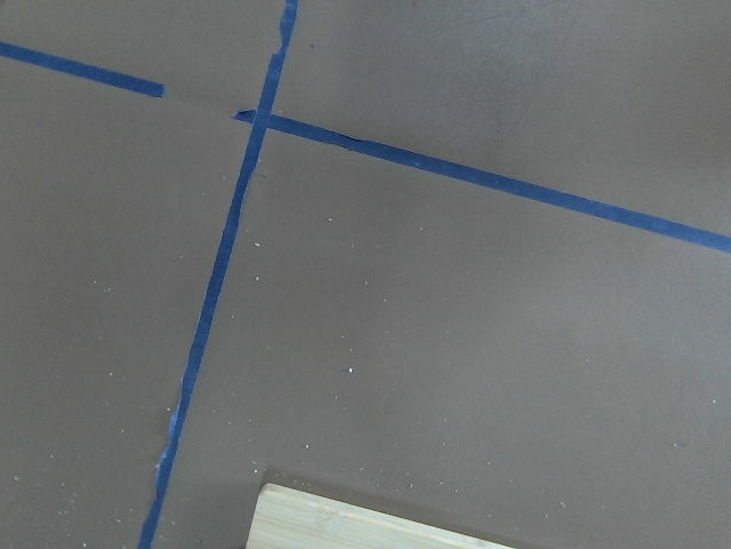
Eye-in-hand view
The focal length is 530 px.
> How far back from the lens is the surface at [607, 352]? A rough figure will do.
0.36 meters
> How far does the surface at [179, 316] lie from the point of view of this shot? A rough figure will do.
0.37 meters
> Calculate the distance from the surface at [607, 352] to the surface at [382, 325]. A rough figure will do.
0.15 meters
> How far is the surface at [332, 72] to the surface at [264, 297]? A rough figure will do.
0.16 meters
